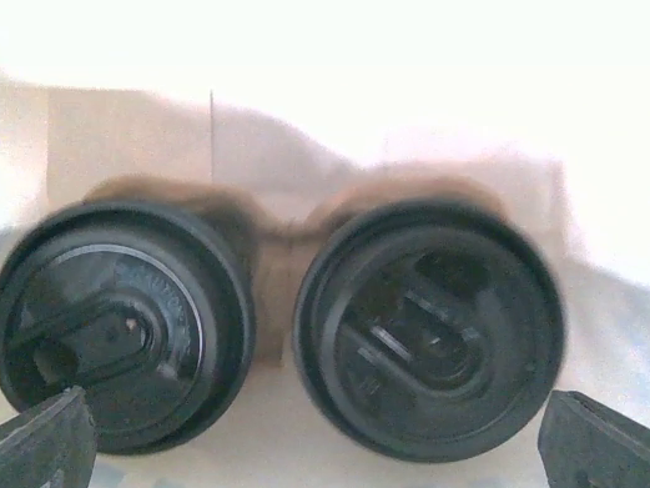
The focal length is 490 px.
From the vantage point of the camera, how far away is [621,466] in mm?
72

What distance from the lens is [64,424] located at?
0.082 meters

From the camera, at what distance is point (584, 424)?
3.19 inches

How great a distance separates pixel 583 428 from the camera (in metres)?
0.081

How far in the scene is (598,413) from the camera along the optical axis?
3.21 inches

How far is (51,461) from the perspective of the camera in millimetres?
78

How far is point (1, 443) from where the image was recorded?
0.069 meters

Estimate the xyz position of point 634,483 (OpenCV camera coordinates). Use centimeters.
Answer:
(4.3, 3.4, 6.9)

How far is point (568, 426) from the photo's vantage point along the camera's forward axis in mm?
86

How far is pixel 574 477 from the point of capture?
84 millimetres
